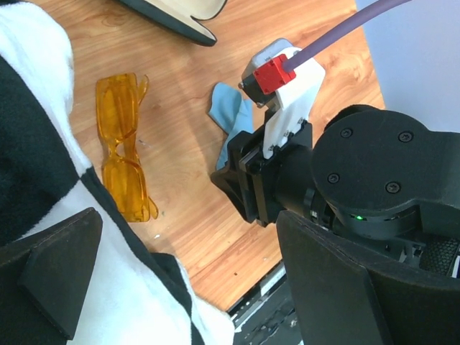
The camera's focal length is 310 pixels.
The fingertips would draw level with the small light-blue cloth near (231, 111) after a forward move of 22.5 cm.
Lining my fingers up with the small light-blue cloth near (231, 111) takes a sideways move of 4.9 cm to the right.
